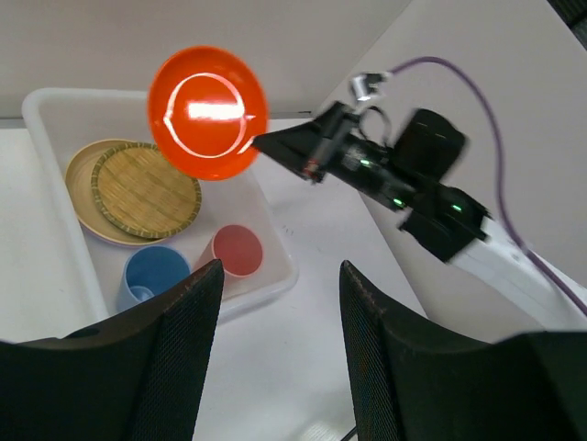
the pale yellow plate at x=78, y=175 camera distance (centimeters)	55.6
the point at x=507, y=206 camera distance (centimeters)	75.8
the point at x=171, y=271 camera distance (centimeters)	51.6
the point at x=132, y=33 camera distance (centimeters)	55.4
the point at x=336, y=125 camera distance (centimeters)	42.7
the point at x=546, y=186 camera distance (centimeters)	69.9
